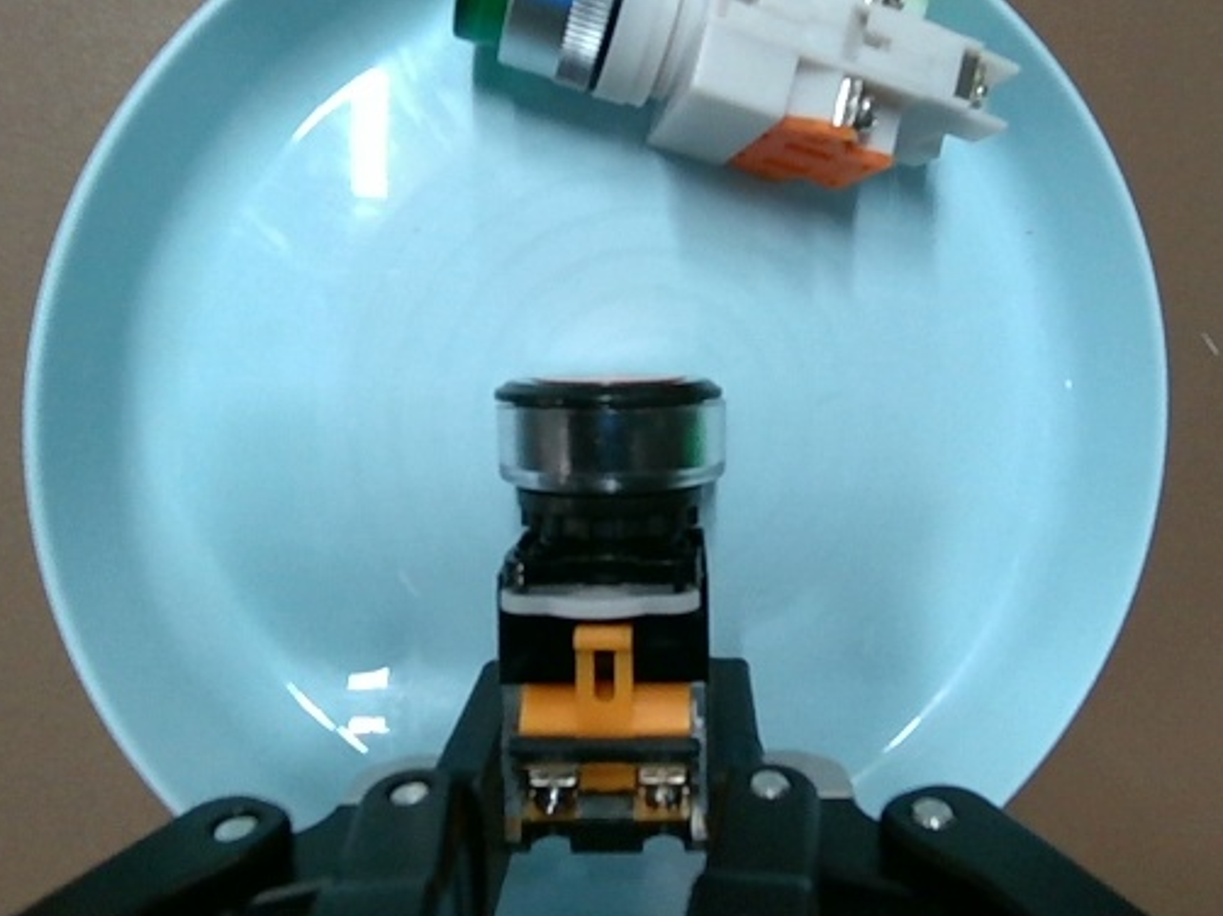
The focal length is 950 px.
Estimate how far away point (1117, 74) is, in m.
0.187
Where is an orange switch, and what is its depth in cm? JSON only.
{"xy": [610, 568], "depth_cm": 13.7}
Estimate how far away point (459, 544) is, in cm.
16.1
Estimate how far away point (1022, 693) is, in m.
0.177
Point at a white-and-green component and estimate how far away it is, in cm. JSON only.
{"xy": [717, 6], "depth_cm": 13.5}
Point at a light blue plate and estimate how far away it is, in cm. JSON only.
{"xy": [257, 373], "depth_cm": 15.2}
